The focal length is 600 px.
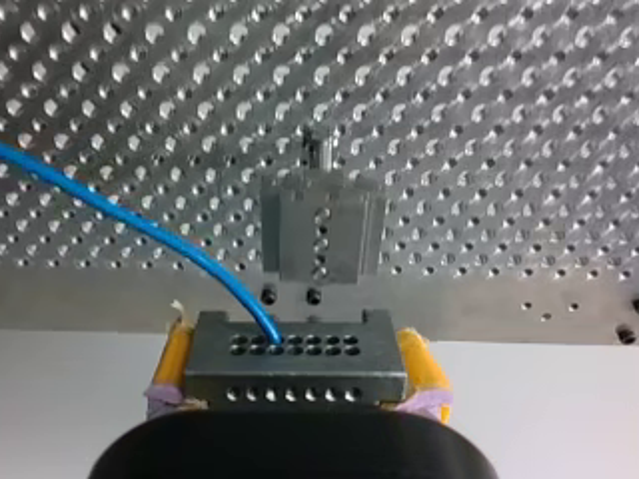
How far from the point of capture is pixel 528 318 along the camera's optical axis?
0.410 meters

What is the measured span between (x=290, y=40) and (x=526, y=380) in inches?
31.37

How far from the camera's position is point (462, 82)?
0.990ft

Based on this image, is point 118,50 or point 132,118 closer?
point 118,50

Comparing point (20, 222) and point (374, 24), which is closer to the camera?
point (374, 24)

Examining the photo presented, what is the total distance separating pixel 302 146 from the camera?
32.5 centimetres

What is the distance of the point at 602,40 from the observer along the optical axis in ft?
0.948

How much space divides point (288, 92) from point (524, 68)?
11.4 cm

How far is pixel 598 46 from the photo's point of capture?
11.44 inches

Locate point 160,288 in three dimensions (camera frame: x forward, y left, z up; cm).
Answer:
(39.4, 10.6, -3.3)

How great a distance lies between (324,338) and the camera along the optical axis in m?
0.121

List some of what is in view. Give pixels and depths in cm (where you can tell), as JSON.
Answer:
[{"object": "grey connector block", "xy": [296, 346], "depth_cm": 11.8}, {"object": "blue cable", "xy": [62, 184]}, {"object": "grey holder", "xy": [322, 234], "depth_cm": 21.6}]

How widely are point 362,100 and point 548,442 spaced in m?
0.726

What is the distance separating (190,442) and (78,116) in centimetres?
27.5

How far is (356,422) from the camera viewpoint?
81 millimetres

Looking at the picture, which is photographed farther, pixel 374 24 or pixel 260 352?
pixel 374 24

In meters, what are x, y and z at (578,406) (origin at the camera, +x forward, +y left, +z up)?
(0.910, -0.382, -0.247)

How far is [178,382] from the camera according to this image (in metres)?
0.112
